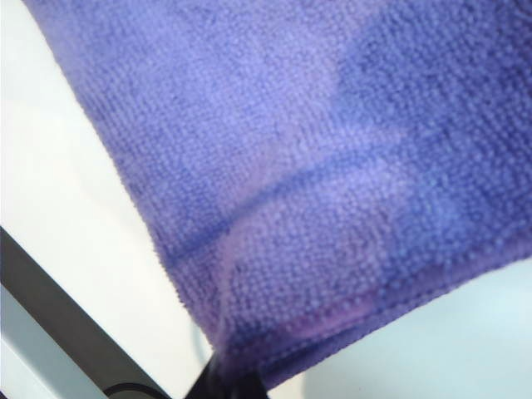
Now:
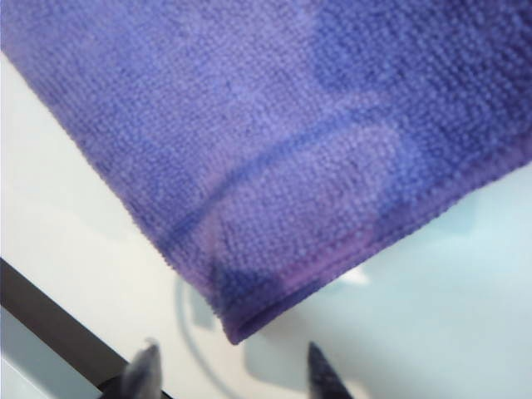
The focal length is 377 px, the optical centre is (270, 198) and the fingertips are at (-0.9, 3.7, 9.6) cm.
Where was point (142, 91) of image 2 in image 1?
[190, 120]
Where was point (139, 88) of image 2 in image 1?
[187, 117]
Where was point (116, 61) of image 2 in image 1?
[171, 89]
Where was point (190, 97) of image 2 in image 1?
[237, 133]
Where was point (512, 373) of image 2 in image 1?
out of view
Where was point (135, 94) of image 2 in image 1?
[183, 122]
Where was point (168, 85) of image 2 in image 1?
[217, 118]
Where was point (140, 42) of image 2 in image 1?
[197, 75]
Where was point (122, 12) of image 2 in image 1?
[184, 44]
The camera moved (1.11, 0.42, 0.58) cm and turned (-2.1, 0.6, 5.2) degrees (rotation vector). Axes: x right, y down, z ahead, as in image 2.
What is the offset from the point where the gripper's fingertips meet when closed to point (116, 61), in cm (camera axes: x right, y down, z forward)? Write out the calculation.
Match in image 1: (171, 89)
Lens distortion: small
With the camera's turn undone = (171, 89) rotated by (2.1, -0.6, -5.2) degrees = (155, 83)
Disparity in x = 155 − 116 = 39 px
Pixels from centre = 155 − 270 = -115 px
Depth = (focal length × move right − pixels from centre × move ahead) ÷ disparity = (377 × 1.11 − (-115) × 0.58) ÷ 39 = (418.47 − (-66.7)) ÷ 39 = 485.17 ÷ 39 = 12.4 cm
Right of the camera = (x − centre x) × depth ÷ focal length = (116 − 270) × 12.4 ÷ 377 = -5.1 cm
Down from the camera = (y − centre y) × depth ÷ focal length = (61 − 198) × 12.4 ÷ 377 = -4.5 cm
Offset = (right, down, depth) − fingertips = (-5.1, -4.5, 12.4) − (-0.9, 3.7, 9.6) = (-4.2, -8.2, 2.8) cm
Between the fingers? no
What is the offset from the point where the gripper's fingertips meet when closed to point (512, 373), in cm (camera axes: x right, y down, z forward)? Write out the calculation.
Match in image 1: out of view, so can't triangulate
Estimated depth ≈ 11.1 cm
Right of the camera = (x − centre x) × depth ÷ focal length = (512 − 270) × 11.1 ÷ 377 = 7.1 cm
Down from the camera = (y − centre y) × depth ÷ focal length = (373 − 198) × 11.1 ÷ 377 = 5.2 cm
Offset = (right, down, depth) − fingertips = (7.1, 5.2, 11.1) − (-0.9, 3.7, 9.6) = (8.0, 1.5, 1.5) cm
Between the fingers? no
